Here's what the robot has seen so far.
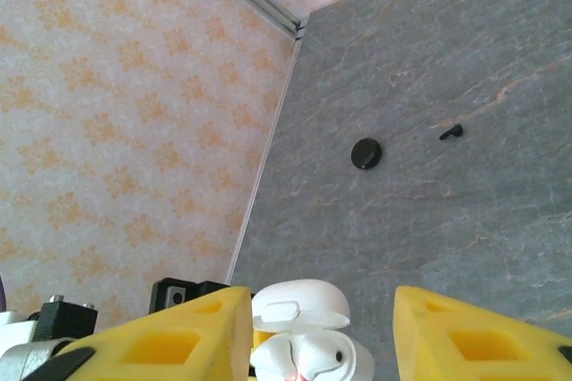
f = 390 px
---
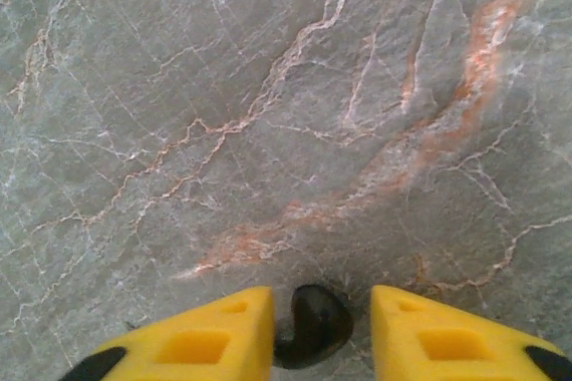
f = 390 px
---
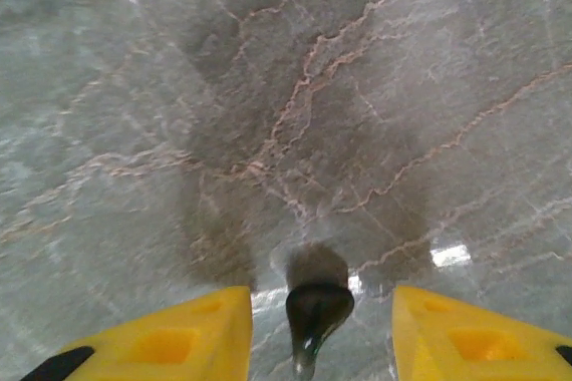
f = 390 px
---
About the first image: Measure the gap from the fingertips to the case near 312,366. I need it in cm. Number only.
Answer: 6.2
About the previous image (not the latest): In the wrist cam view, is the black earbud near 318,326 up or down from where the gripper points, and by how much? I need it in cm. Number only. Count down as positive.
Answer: 0.2
